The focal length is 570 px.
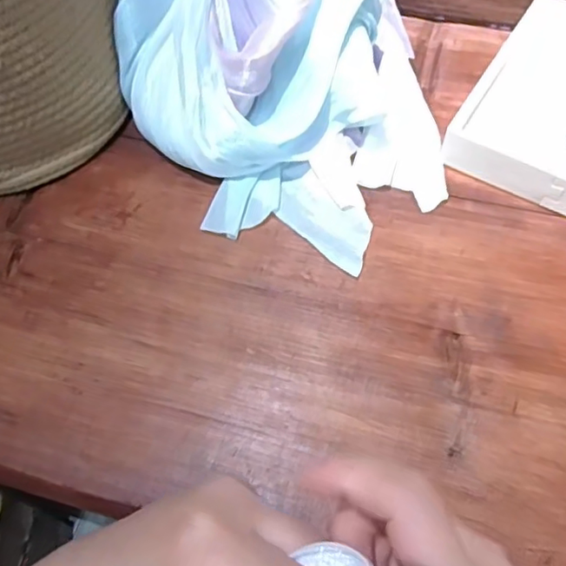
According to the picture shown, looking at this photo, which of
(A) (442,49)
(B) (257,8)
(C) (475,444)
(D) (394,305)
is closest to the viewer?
(C) (475,444)

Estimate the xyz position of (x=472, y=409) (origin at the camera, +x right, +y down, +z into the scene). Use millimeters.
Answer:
(137, 93, 413)

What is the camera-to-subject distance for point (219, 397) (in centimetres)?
42.5

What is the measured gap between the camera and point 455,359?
0.43 metres

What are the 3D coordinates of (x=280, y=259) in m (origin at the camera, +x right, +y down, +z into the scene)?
(-0.003, -0.018, 0.486)

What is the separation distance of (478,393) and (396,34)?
37.3cm

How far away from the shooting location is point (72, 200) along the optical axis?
1.737ft

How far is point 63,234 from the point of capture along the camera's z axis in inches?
20.06

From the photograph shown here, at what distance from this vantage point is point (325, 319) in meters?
0.46

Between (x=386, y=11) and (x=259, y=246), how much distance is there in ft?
0.97

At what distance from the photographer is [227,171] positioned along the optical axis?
51.3 centimetres

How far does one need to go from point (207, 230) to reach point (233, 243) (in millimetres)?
26

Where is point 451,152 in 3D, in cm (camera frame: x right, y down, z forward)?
(14.6, -11.2, 51.2)

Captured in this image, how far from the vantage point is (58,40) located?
46.4 cm

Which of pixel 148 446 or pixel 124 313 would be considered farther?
pixel 124 313

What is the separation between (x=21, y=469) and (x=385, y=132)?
416mm

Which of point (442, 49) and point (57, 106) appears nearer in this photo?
point (57, 106)

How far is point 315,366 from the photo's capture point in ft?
1.43

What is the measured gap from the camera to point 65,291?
18.74 inches

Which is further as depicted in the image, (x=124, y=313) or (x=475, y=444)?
(x=124, y=313)

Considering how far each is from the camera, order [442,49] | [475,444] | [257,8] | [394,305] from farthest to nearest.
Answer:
[442,49], [257,8], [394,305], [475,444]

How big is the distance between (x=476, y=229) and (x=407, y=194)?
66mm

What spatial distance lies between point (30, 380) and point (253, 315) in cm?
18.0
